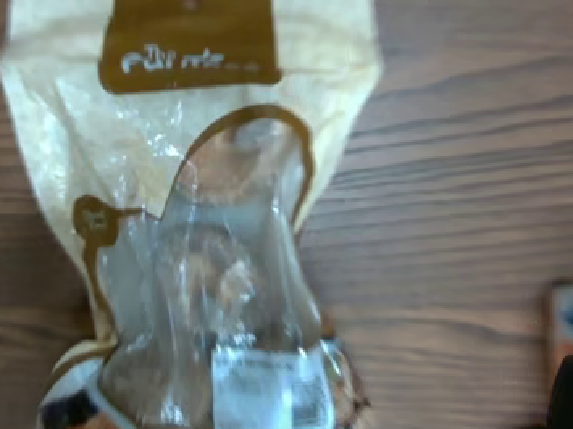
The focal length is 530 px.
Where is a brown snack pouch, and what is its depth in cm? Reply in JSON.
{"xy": [186, 87], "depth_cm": 22.1}
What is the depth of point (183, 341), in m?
0.207
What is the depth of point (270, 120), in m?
0.220
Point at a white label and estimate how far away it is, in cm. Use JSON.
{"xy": [271, 394], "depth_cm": 20.8}
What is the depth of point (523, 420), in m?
0.085
